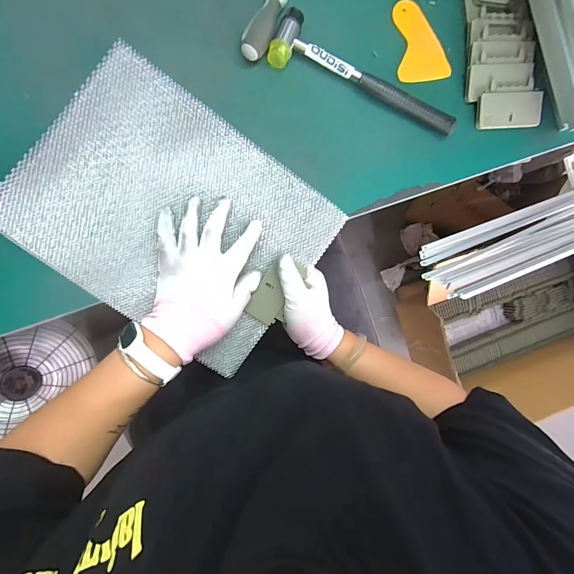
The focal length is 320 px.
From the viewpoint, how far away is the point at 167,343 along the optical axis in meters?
0.32

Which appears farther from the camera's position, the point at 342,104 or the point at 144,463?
the point at 342,104

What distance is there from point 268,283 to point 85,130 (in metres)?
0.27

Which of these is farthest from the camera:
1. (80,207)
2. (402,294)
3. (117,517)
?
(402,294)

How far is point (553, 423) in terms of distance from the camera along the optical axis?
4.833 ft

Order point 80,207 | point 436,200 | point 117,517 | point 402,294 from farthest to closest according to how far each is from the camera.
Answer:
point 402,294, point 436,200, point 80,207, point 117,517

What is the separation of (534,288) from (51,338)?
1326 millimetres

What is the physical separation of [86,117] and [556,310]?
4.001 ft

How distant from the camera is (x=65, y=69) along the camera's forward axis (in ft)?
1.25

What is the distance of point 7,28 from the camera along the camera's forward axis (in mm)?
359

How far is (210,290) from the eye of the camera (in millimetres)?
349

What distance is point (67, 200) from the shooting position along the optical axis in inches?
14.05

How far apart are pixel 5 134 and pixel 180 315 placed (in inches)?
11.45

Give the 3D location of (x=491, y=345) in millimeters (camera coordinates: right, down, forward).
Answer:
(574, 166, 925)

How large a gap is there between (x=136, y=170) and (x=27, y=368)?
686 millimetres

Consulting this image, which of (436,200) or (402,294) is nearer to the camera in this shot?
(436,200)

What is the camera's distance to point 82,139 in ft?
1.17

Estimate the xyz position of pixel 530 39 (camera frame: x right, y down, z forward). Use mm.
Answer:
(305, -310, 415)

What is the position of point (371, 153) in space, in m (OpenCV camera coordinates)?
(0.109, -0.172, 0.421)

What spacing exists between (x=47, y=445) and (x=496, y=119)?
0.62 metres

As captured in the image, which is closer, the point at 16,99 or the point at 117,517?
the point at 117,517

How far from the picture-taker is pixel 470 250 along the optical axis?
0.69 meters

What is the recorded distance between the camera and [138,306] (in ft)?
1.22
